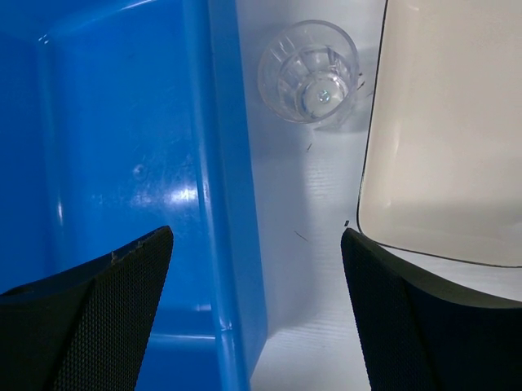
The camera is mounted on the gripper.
1. From the camera's view, to which side is the gripper displaced from the cup, left or right?
Left
2. Is the plate at (449, 138) closer to the image's right edge than to its left edge?
Yes
3. If I widen the canvas only on the side opposite where the cup lies relative to the gripper, do I extend the left or right edge?
Left
